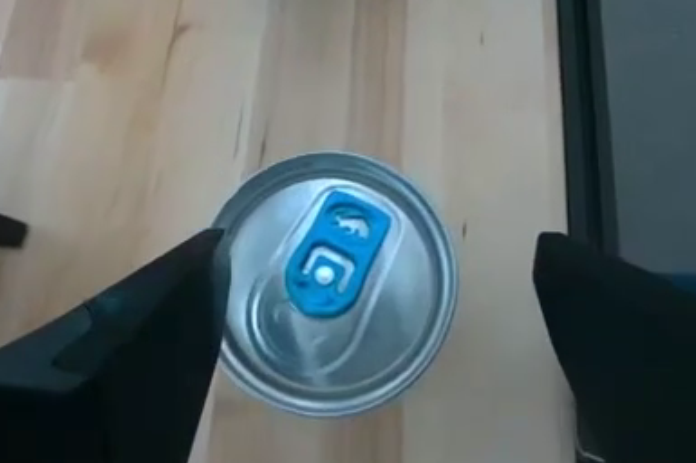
Euclidean distance to the can at (335, 277) from fingertips: 1.1 cm
